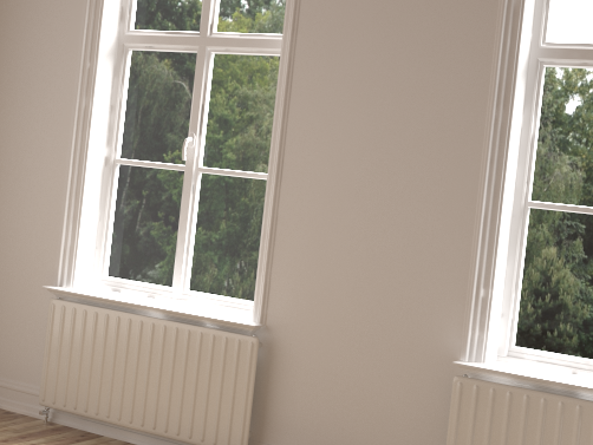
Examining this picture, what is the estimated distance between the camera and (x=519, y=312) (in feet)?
14.2

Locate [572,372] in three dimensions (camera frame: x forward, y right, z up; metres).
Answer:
(4.18, 1.10, -0.60)

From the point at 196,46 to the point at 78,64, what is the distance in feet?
2.03

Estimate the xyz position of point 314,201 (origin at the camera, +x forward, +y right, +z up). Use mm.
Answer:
(4576, 80, 94)

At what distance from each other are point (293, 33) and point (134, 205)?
130cm

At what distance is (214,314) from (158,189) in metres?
0.78

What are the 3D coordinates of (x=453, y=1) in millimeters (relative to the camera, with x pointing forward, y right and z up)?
(4283, 645, 910)

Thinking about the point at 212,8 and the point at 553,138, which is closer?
the point at 553,138

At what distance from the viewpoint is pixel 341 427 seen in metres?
4.49

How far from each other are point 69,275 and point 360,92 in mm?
1823

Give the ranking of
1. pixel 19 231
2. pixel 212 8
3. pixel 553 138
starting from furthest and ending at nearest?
pixel 19 231, pixel 212 8, pixel 553 138

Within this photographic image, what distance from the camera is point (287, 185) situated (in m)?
4.64

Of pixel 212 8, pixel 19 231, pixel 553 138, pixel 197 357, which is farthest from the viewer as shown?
pixel 19 231

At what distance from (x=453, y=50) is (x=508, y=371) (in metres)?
1.32

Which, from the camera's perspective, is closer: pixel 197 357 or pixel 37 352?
pixel 197 357

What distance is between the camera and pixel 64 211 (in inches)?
207

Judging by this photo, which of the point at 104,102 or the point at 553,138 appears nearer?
the point at 553,138

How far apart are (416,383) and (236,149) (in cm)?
146

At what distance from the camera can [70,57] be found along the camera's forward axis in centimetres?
528

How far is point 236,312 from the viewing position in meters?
4.97

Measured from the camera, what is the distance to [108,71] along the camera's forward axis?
5.31m

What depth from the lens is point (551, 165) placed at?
4.28 meters

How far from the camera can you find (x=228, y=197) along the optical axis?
505cm
